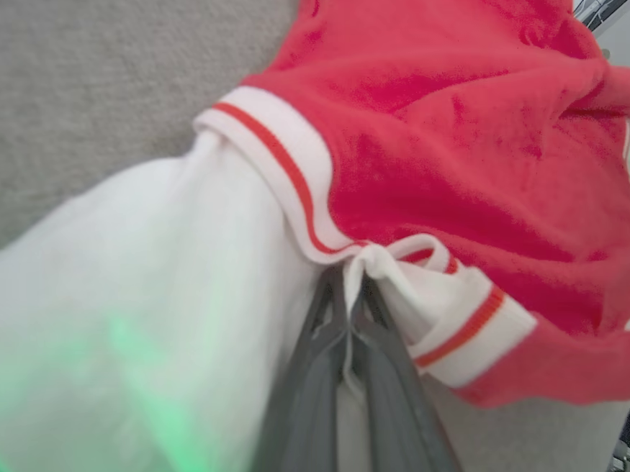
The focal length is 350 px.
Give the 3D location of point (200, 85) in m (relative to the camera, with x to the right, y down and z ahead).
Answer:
(-0.037, -0.049, 0.116)

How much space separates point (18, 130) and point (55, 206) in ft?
0.076

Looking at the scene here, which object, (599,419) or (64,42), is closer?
(64,42)

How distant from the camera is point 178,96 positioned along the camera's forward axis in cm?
11.2

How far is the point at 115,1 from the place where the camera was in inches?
4.67

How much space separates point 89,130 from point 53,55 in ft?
0.092

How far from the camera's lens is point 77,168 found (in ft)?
0.306

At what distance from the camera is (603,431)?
14.6 cm

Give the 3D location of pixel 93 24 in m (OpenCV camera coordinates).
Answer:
(-0.069, -0.067, 0.112)

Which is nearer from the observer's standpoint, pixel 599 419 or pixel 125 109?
pixel 125 109

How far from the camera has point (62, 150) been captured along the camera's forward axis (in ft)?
0.307

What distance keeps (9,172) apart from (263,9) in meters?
0.109

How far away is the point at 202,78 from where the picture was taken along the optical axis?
4.64 inches

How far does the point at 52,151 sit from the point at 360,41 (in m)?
0.124

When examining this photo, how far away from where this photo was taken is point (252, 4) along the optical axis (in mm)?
142

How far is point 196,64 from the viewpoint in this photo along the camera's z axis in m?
0.119

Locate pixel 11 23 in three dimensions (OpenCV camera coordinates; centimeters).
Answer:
(-8.8, -6.1, 10.3)

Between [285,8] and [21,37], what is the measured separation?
95 mm

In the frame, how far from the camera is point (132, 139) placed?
3.98 inches
